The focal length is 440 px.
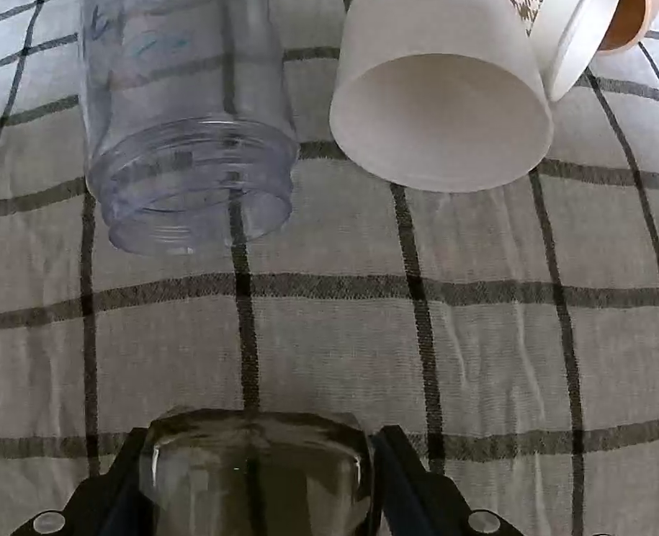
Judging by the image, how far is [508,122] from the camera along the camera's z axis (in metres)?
0.117

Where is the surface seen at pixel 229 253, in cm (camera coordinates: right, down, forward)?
(-3.4, -0.5, 15.1)

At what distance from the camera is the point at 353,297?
14.6 centimetres

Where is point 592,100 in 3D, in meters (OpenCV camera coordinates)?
(0.125, -0.081, 0.172)

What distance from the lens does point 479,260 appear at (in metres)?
0.150

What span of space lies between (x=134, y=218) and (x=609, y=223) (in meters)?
0.173

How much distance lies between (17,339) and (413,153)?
6.41 inches

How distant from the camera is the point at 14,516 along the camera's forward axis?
0.122m

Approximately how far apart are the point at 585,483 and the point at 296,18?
0.224m

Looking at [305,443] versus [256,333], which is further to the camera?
[256,333]

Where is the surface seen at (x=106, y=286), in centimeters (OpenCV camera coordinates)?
(-8.1, 0.5, 14.8)

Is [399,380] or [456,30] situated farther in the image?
[399,380]

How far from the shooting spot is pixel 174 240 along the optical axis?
0.151 m

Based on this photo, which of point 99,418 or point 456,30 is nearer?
point 456,30

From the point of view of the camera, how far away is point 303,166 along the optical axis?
15.9 centimetres

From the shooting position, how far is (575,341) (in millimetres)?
142

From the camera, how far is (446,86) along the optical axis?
0.362 ft

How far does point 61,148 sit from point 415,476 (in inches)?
7.33

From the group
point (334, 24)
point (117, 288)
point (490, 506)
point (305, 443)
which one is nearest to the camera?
point (305, 443)

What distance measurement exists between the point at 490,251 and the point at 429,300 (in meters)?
0.029

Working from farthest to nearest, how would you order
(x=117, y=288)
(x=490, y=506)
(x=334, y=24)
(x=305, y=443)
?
(x=334, y=24), (x=117, y=288), (x=490, y=506), (x=305, y=443)

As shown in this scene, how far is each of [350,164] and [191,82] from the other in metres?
0.071

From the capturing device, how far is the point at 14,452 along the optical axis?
130 mm
